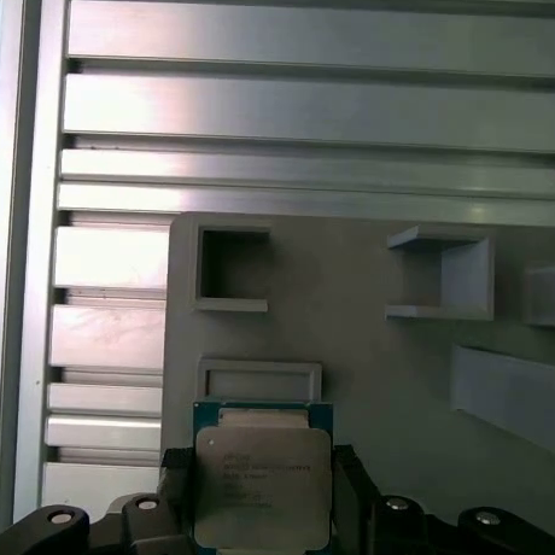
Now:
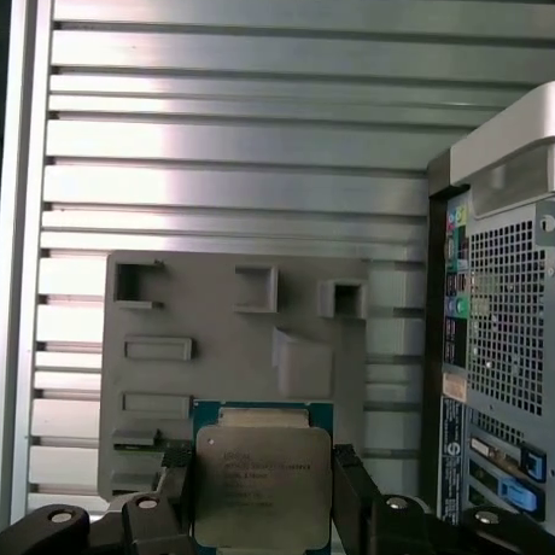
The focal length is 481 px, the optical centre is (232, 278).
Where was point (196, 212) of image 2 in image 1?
[317, 152]
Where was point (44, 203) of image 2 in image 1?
[63, 137]
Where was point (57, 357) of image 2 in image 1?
[85, 393]
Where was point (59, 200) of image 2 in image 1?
[88, 134]
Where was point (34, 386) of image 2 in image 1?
[46, 440]
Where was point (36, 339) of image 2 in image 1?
[50, 362]
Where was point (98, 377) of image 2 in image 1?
[156, 425]
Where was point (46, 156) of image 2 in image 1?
[67, 58]
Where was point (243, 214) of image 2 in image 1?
[395, 155]
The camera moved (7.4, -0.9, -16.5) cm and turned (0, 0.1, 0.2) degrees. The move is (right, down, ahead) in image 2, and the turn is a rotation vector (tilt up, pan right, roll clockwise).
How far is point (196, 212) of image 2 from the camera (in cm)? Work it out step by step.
Same point in image 1: (317, 152)
Lens distortion: small
Without the rotation = (317, 152) rotated by (0, -0.1, -0.2) degrees = (316, 152)
Shift in x = 316 - 196 = 120 px
Pixels from centre = 316 - 232 = 84 px
Depth = (focal length × move right - pixels from centre × move ahead) / shift = (481 × 7.4 - 84 × (-16.5)) / 120 = (3559.4 - (-1386)) / 120 = 4945.4 / 120 = 41.2 cm
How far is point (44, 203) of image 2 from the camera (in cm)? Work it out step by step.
Same point in image 1: (63, 137)
Lens distortion: small
Without the rotation = (63, 137) rotated by (0, -0.1, -0.2) degrees = (62, 138)
Shift in y = 138 - 203 = -65 px
Pixels from centre = 138 - 278 = -140 px
Depth = (focal length × move down - pixels from centre × move ahead) / shift = (481 × (-0.9) - (-140) × (-16.5)) / (-65) = (-432.9 - 2310) / (-65) = -2742.9 / (-65) = 42.2 cm
